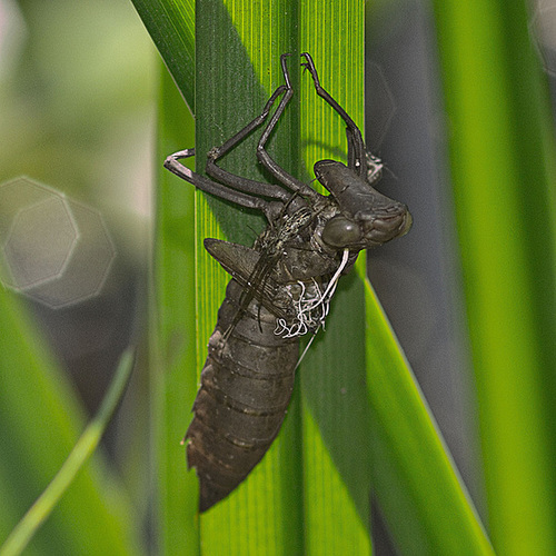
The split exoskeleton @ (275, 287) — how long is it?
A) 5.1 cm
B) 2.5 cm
A

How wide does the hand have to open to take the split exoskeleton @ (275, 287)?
1.5 cm

